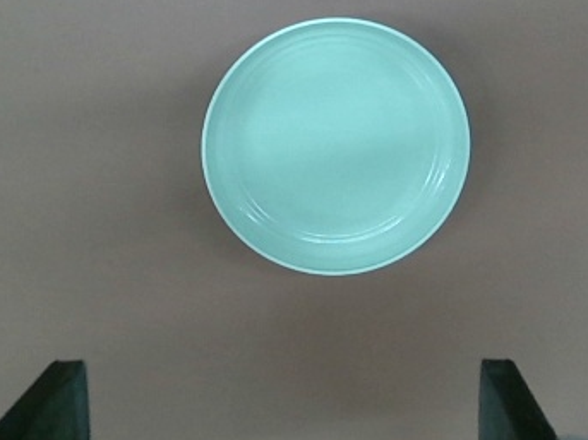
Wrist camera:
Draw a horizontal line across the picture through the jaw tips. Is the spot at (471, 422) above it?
No

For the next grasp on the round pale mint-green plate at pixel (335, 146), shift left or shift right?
Right

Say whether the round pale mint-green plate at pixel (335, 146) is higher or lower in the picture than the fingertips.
Higher

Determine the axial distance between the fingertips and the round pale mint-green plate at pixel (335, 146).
13.8 in

